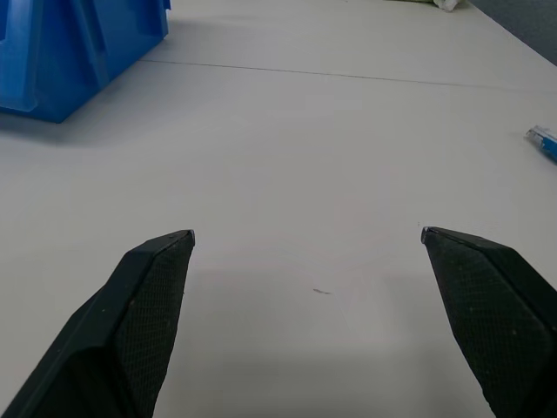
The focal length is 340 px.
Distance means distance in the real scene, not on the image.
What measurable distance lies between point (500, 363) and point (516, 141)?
8.92 inches

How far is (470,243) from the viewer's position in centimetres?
8.1

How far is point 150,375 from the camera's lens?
6.9cm

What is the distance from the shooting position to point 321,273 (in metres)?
0.142

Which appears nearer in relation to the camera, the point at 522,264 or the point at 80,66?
the point at 522,264

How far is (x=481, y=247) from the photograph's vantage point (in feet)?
0.250

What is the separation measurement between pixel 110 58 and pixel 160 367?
23.4 cm

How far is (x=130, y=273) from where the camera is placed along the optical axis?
6.9 centimetres

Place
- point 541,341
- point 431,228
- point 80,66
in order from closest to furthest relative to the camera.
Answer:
point 541,341 < point 431,228 < point 80,66

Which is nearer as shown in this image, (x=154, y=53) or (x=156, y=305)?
(x=156, y=305)

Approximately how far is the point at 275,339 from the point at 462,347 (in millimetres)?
57

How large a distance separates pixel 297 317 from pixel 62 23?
0.197 meters

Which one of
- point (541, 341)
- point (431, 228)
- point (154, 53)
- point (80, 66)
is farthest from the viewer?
point (154, 53)

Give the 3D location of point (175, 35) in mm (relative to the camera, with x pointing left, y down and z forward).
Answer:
(95, -166, 323)

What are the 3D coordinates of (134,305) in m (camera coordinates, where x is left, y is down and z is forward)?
(0.026, 0.018, 0.063)

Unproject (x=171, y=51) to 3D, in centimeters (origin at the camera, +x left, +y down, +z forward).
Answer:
(9.1, -13.8, 29.7)

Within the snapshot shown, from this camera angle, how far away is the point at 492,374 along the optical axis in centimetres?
7.0

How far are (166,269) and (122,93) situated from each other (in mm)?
208

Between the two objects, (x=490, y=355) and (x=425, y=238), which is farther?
(x=425, y=238)

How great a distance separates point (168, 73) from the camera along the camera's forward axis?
27.1cm

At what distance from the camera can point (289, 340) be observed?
0.383ft

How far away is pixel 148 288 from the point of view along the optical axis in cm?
6.9

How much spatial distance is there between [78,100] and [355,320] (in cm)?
21.2
